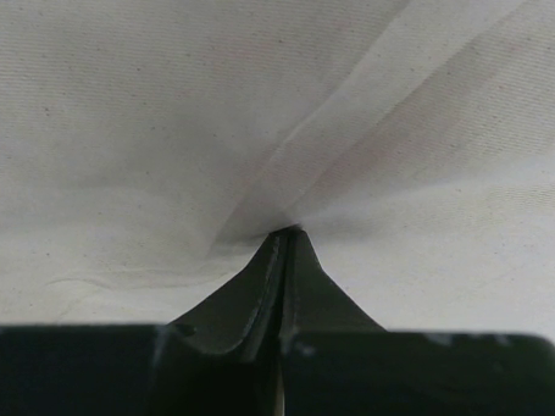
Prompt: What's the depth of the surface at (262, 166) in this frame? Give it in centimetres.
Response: 12.3

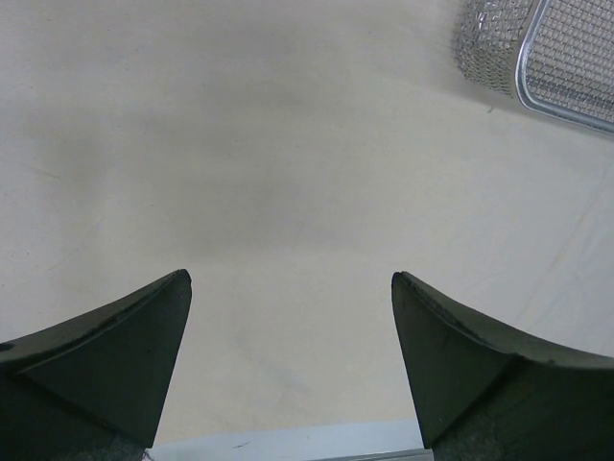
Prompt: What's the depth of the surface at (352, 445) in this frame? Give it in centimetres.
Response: 43.1

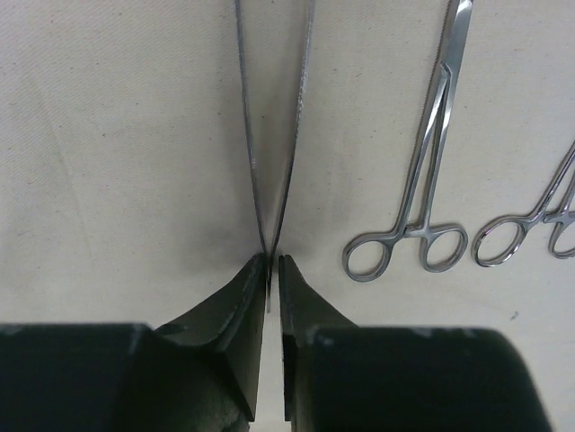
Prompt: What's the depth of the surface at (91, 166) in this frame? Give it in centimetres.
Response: 11.6

